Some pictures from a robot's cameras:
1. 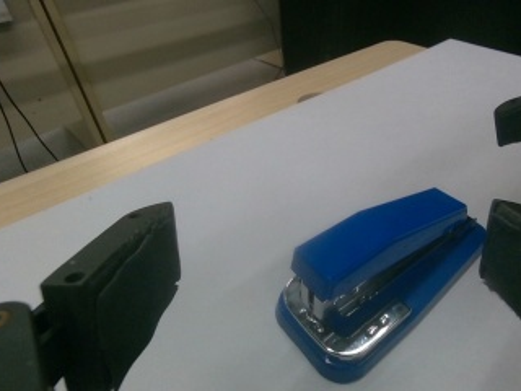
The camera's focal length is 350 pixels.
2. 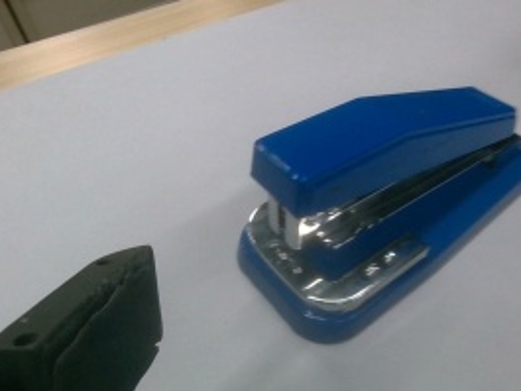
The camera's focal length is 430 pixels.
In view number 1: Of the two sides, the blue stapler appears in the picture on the right.
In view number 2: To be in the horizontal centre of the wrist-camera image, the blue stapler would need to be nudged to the left.
